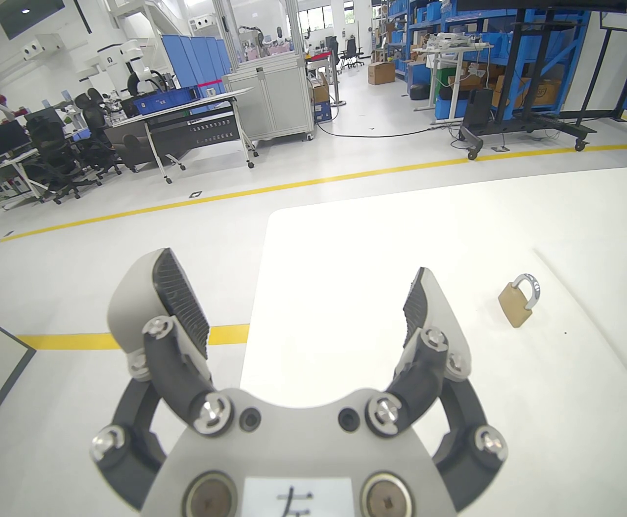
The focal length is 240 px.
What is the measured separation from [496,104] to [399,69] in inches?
170.96

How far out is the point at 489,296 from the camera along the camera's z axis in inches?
12.06

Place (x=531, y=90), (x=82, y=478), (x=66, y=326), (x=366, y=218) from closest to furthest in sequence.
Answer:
(x=366, y=218) → (x=82, y=478) → (x=66, y=326) → (x=531, y=90)

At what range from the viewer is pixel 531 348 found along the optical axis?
251 millimetres

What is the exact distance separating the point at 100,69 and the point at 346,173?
12.636 feet

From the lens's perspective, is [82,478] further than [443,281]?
Yes

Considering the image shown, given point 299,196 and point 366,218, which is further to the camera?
point 299,196

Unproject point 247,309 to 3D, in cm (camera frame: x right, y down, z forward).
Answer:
(-31.2, 27.2, 127.4)

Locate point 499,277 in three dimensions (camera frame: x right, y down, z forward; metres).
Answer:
(0.279, 0.026, 0.323)

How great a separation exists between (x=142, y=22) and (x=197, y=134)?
3.041m

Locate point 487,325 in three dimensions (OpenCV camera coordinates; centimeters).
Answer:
(22.5, 8.2, 28.0)

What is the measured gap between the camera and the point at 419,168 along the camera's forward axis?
203.7cm

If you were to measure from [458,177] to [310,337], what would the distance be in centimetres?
208.5

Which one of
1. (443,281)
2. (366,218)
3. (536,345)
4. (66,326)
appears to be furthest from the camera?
(66,326)

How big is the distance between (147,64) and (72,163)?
1860 millimetres

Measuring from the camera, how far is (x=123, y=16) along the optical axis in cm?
321.4

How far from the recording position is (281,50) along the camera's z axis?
269.1 cm

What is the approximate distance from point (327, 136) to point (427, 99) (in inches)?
85.85

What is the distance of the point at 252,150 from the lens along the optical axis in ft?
10.092

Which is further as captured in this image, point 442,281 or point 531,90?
point 531,90

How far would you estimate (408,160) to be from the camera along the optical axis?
7.275ft

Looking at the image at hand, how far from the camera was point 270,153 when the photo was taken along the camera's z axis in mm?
3003

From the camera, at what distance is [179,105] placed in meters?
2.354
